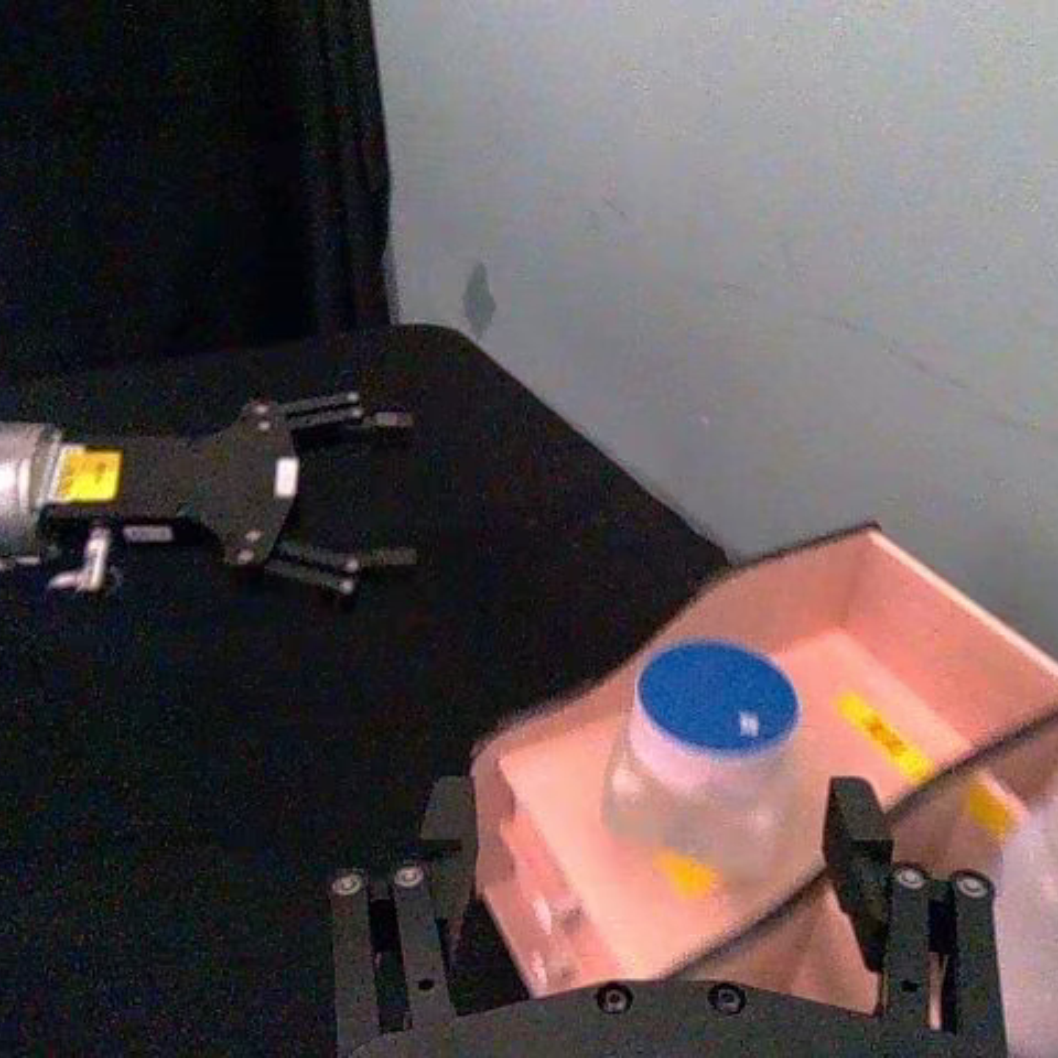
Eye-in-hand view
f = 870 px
Which one's further back, the tiered storage box at (576, 774) or the blue lid at (713, 737)? Reply in plain English.

It would be the tiered storage box.

open gripper how much for the blue lid at (713, 737)? [mm] Reply in plain English.

My estimate is 48 mm.

